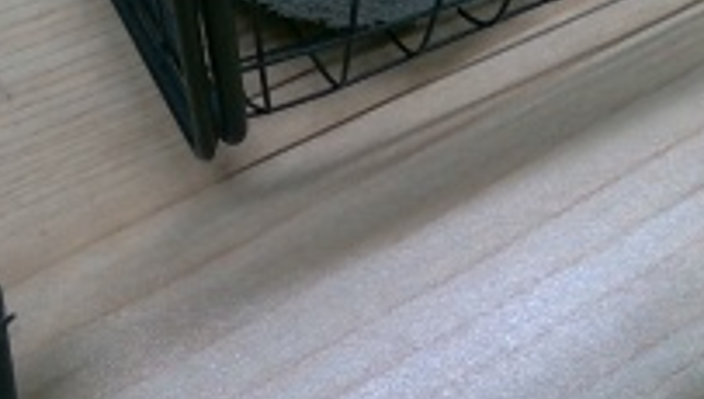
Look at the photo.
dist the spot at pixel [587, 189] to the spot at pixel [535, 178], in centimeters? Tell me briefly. They're about 0.8 cm apart.
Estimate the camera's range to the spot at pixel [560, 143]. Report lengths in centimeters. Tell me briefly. Depth: 12.1 cm.
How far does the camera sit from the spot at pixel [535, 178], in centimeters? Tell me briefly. 11.7 cm or so.
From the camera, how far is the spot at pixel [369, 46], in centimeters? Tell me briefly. 13.0 cm.
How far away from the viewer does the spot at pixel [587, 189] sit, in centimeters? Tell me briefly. About 11.7 cm from the camera.
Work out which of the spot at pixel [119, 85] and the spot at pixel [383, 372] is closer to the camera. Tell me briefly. Looks like the spot at pixel [383, 372].
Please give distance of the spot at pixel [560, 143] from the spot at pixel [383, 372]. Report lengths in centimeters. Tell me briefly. Straight line: 4.7 cm.
